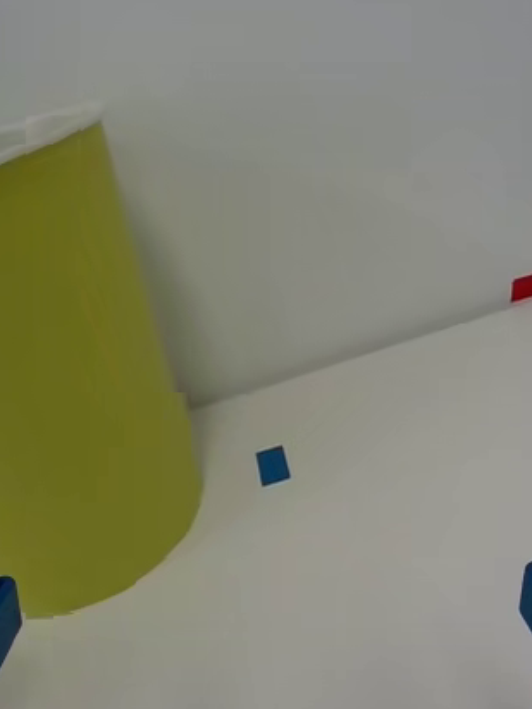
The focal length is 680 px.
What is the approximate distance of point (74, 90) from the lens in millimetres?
419

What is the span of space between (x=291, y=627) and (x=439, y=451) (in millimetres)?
145

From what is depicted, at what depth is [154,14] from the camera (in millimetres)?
409

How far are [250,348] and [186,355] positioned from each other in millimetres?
48

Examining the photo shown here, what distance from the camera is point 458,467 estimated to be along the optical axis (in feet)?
1.261

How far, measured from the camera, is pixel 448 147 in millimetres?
478

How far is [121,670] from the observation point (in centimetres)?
31.7

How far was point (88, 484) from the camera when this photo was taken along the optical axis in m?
0.334

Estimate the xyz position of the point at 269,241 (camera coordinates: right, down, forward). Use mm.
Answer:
(3, -79, 481)

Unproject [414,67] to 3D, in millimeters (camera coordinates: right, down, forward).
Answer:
(97, -187, 451)

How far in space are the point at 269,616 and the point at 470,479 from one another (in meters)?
0.137

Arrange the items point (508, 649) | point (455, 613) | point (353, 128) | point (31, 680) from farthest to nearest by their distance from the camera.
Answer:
point (353, 128) → point (31, 680) → point (455, 613) → point (508, 649)

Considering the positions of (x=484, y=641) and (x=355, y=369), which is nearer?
(x=484, y=641)

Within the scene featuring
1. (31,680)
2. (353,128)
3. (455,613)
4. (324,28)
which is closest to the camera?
(455,613)

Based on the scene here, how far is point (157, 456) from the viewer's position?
36.6 cm

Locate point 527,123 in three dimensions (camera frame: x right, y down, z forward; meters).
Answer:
(0.184, -0.162, 0.480)

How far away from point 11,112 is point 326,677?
365 mm

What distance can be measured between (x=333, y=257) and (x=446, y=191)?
9.4 centimetres

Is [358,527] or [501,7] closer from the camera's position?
[358,527]

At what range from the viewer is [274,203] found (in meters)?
0.471

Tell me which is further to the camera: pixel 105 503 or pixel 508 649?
pixel 105 503

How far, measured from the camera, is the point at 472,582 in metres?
0.309

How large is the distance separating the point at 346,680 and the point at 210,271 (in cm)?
29.2
